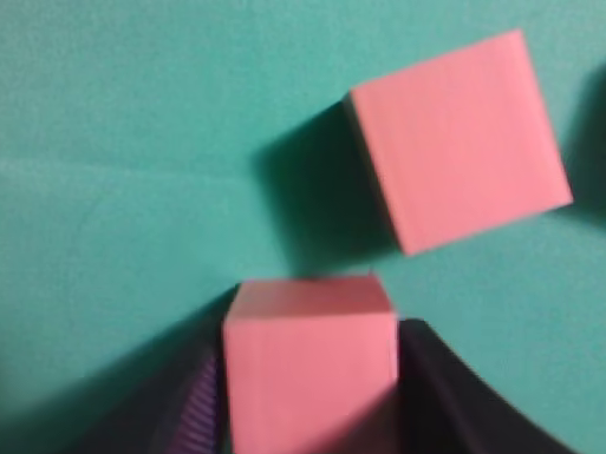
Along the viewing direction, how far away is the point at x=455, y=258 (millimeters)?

132 millimetres

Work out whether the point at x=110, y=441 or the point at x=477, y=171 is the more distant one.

the point at x=477, y=171

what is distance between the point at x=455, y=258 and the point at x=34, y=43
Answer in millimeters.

105 millimetres

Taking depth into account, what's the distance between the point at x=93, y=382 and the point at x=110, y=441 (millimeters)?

71 millimetres

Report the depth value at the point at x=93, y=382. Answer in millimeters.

141 millimetres

